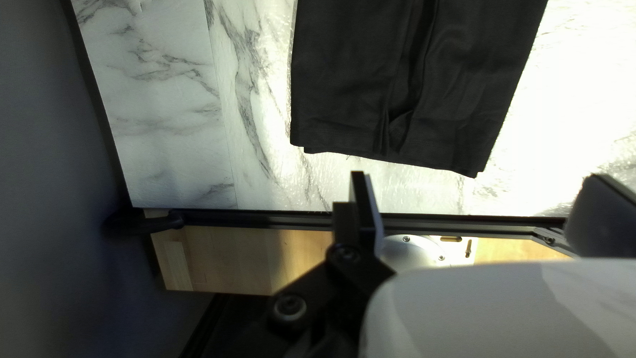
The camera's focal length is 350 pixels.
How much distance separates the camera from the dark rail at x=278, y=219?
roughly 490 mm
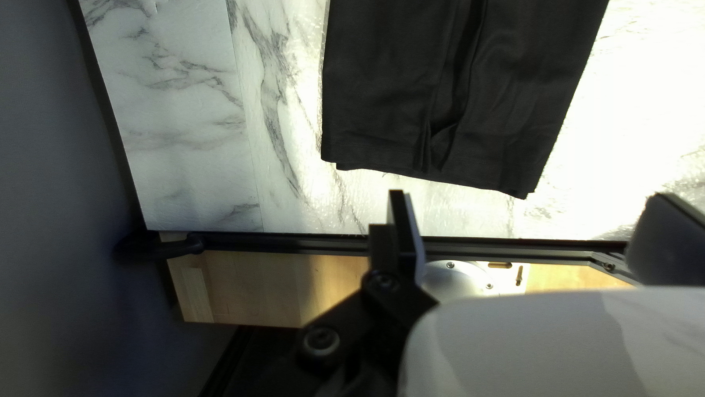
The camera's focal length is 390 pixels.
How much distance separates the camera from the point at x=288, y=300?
roughly 559 mm
